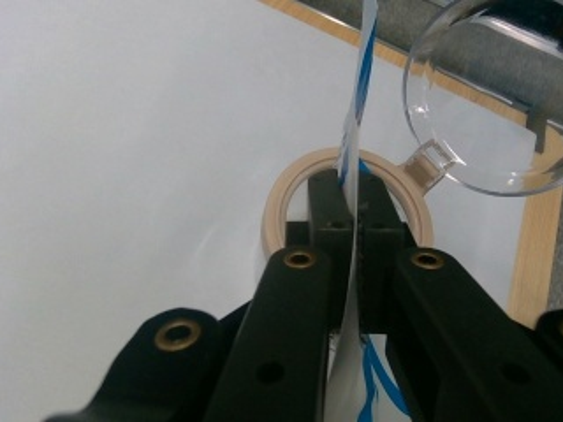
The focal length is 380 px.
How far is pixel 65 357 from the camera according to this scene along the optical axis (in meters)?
0.22

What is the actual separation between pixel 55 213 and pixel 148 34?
15.8 centimetres

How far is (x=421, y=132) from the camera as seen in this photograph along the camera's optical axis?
0.17 meters

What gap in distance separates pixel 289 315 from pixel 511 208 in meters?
0.30

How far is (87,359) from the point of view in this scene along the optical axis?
224 millimetres

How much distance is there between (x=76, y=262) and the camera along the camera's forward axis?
0.24 m

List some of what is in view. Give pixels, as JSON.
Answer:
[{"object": "clear measuring spoon", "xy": [514, 97]}, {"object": "wooden ring", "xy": [284, 197]}]

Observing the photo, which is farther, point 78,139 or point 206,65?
point 206,65

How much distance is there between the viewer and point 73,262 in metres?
0.24

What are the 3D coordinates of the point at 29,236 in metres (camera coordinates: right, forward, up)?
(-0.153, 0.245, -0.016)

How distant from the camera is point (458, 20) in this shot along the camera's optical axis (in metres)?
0.14

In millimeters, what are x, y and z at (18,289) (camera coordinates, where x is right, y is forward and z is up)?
(-152, 233, -45)

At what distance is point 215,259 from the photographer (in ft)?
0.83

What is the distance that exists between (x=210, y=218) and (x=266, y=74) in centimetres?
13.0

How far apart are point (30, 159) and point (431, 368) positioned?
281 mm

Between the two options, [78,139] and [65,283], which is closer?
[65,283]

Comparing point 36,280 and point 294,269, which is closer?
point 294,269

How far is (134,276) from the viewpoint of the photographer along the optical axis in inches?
9.57
